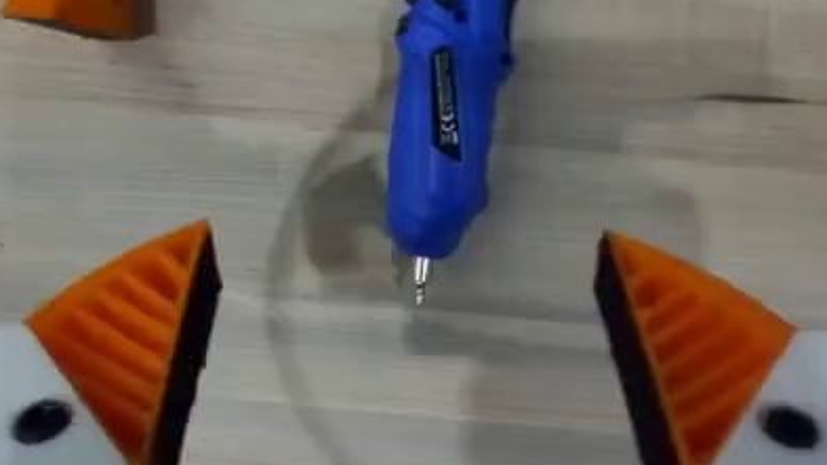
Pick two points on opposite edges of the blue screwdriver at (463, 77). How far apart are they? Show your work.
Physical size ≈ 4.7 cm
Edge pixels: (400, 73), (503, 80)
Size in pixels = √((503 - 400)² + (80 - 73)²) = 103 px
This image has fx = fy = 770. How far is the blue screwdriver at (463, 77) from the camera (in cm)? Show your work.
Distance from the camera = focal length × physical size / size in pixels = 770 × 4.7 / 103 = 35.1 cm
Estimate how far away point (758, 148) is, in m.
0.384
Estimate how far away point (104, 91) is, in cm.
38.1
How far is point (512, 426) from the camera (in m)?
0.404
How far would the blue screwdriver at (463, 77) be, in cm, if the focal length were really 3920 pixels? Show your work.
Distance from the camera = focal length × physical size / size in pixels = 3920 × 4.7 / 103 = 178.9 cm
